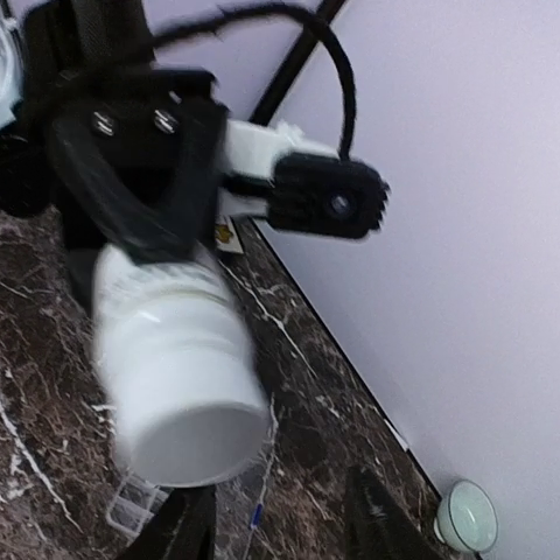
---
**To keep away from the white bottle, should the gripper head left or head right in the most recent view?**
right

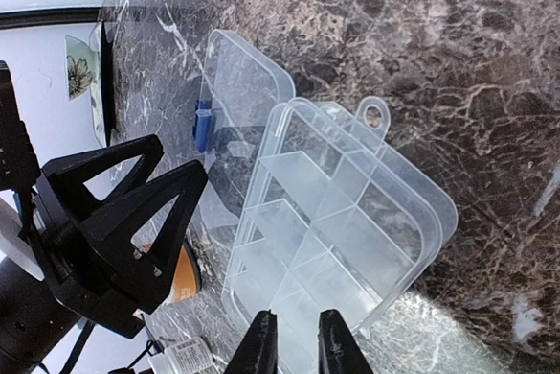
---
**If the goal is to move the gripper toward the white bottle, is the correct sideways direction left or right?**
left

